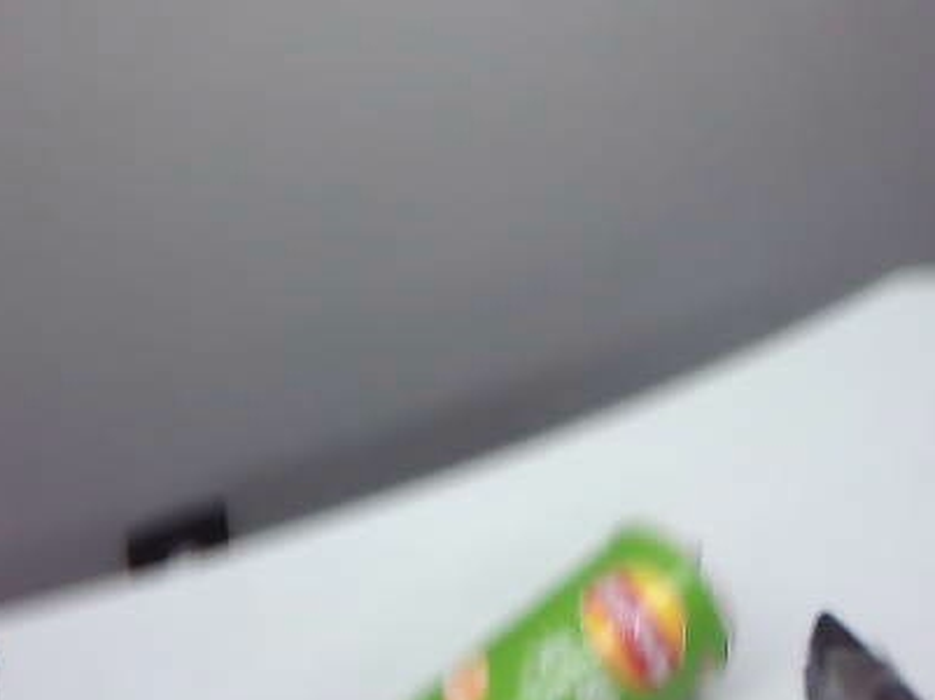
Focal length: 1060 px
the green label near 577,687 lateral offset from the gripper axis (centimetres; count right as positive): 3.9
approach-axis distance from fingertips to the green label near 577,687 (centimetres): 19.1
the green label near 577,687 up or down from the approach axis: down
